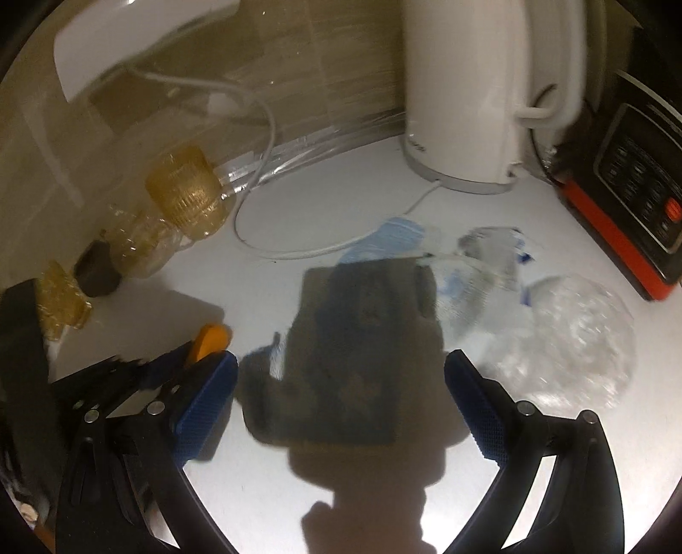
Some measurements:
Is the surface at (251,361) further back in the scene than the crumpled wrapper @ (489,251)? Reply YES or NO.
YES
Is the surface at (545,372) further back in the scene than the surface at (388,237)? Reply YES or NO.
NO
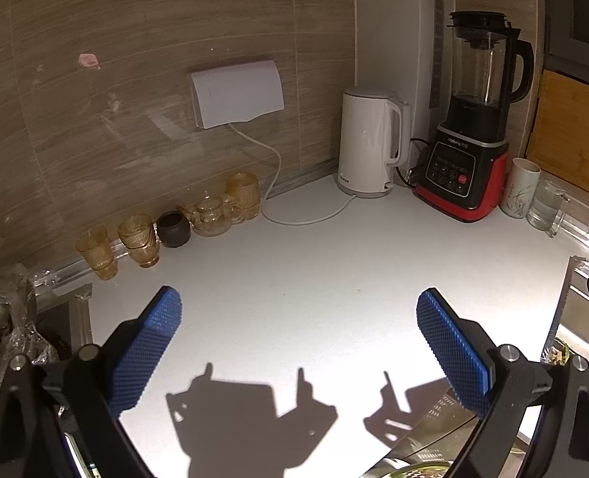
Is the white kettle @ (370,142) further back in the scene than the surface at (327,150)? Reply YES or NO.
NO
